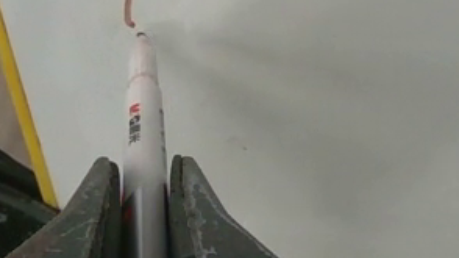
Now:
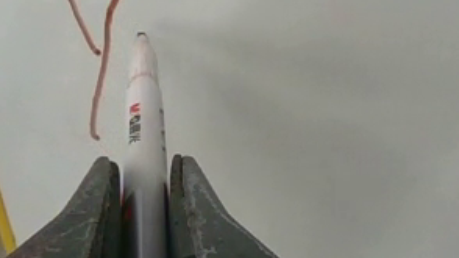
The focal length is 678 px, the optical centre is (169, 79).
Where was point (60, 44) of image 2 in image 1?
out of view
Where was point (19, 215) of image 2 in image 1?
[44, 116]
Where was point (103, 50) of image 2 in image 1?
out of view
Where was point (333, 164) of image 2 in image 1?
[410, 56]
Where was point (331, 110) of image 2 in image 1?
out of view
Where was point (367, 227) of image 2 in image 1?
[446, 132]
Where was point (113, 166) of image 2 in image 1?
on the gripper
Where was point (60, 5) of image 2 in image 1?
out of view
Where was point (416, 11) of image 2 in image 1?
out of view
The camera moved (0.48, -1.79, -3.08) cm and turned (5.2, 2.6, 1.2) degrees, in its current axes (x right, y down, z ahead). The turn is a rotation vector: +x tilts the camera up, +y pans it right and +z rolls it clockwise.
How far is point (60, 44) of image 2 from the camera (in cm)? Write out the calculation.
Same point in image 1: out of view, so can't triangulate
Estimated depth ≈ 23.4 cm
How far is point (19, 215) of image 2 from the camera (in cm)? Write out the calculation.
Same point in image 1: (44, 116)
Lens distortion: small
With the camera's turn undone = (44, 116) rotated by (-5.2, -2.6, -1.2) degrees = (12, 182)
Shift in y = 182 − 215 = -33 px
Pixels from centre = 182 − 79 = 103 px
Depth = (focal length × move down − pixels from centre × move ahead) ÷ shift = (678 × (-1.79) − 103 × (-3.08)) ÷ (-33) = (-1213.62 − (-317.24)) ÷ (-33) = -896.38 ÷ (-33) = 27.2 cm
